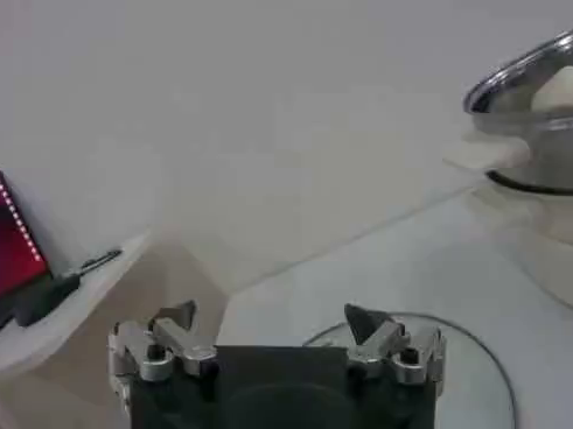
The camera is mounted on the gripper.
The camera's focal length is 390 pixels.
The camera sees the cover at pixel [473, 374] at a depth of 39.3cm.
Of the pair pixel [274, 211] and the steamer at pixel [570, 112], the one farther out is pixel [274, 211].
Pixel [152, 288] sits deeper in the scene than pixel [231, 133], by 11.8cm.
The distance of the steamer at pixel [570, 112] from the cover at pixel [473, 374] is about 25.4cm.
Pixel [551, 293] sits 42.4cm from the camera.
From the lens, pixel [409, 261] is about 61.9cm away.
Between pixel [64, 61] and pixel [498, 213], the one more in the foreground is pixel [498, 213].
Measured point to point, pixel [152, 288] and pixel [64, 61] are 48.1cm apart.
